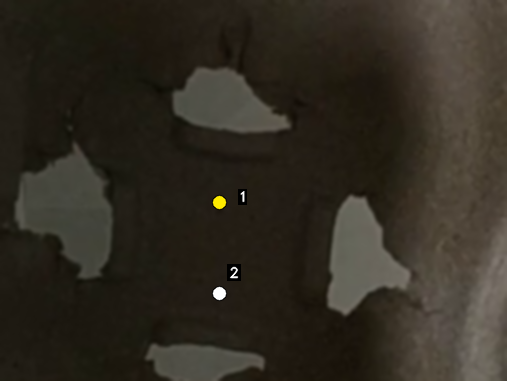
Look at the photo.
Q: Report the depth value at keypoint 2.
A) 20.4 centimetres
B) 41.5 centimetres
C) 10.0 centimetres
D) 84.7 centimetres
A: C) 10.0 centimetres
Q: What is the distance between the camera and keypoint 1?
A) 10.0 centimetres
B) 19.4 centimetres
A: A) 10.0 centimetres
